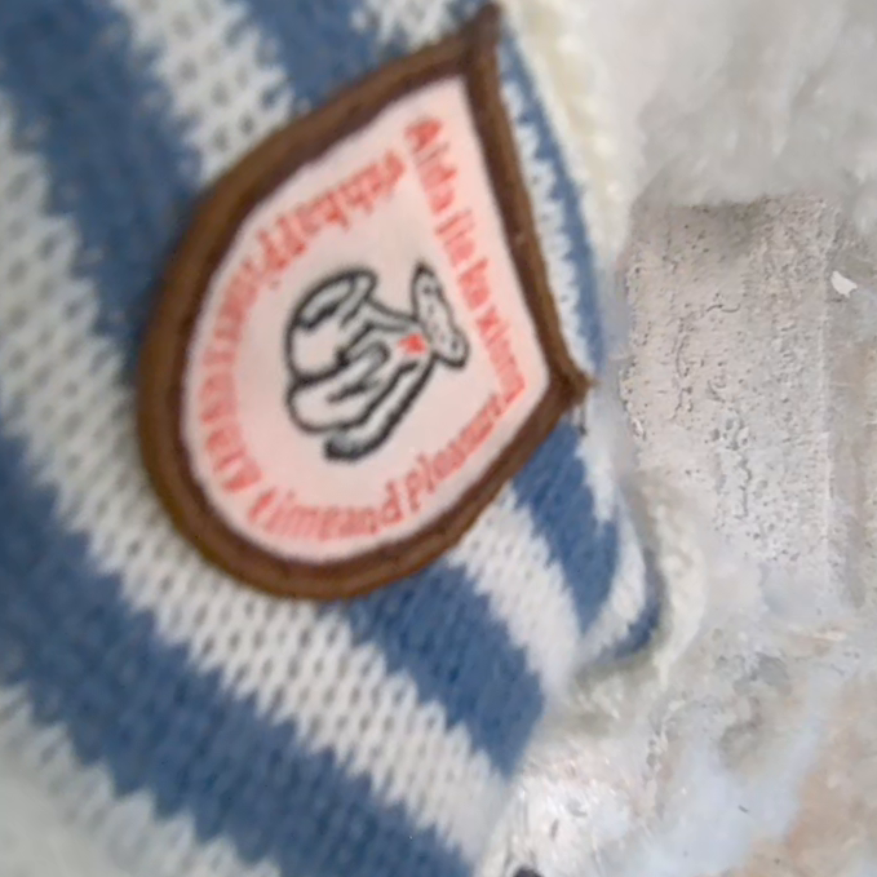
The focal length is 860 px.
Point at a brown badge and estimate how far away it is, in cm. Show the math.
Location: (362, 377)
Opposite edges: (293, 123), (405, 574)
Span in the image = √((405 − 293)² + (574 − 123)²) = 465 px
Physical span ≈ 3.2 cm
Depth = focal length × physical span / span in the image = 860 × 3.2 / 465 = 5.9 cm
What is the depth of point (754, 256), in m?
0.20
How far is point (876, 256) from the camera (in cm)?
20.9
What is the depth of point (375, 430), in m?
0.06
